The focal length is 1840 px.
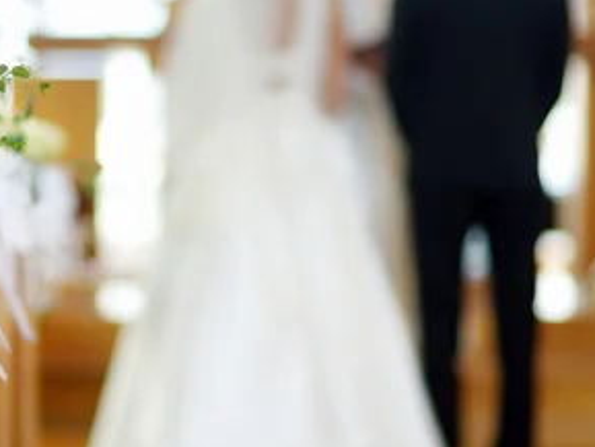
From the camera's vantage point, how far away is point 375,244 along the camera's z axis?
16.1 feet

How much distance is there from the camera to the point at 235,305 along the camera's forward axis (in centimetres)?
422

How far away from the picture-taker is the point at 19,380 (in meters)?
3.64

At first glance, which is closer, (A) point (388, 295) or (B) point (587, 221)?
(A) point (388, 295)

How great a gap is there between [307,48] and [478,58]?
436mm

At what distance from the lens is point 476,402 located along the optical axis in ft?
18.0

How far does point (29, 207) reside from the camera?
3.18 metres

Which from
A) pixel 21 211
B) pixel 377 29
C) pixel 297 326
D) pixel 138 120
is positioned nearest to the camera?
pixel 21 211

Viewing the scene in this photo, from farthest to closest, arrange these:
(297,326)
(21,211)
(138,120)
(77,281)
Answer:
(138,120), (77,281), (297,326), (21,211)

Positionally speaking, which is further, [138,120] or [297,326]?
[138,120]

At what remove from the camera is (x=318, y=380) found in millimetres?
4178

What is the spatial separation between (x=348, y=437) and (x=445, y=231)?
72cm

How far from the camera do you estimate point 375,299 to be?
4.39m

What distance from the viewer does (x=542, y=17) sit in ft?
15.1

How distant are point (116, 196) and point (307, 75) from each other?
18.0 ft

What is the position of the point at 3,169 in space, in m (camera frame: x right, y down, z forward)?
(-0.47, -0.09, 2.93)

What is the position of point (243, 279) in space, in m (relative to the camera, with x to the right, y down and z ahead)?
(-0.12, 0.13, 4.25)

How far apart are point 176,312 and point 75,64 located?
172 inches

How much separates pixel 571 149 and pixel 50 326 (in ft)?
17.2

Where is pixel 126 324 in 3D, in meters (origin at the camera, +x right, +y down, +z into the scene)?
(-0.54, 0.32, 5.79)

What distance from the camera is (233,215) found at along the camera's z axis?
171 inches

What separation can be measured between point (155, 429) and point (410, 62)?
44.8 inches

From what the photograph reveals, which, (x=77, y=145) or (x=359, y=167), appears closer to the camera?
(x=359, y=167)
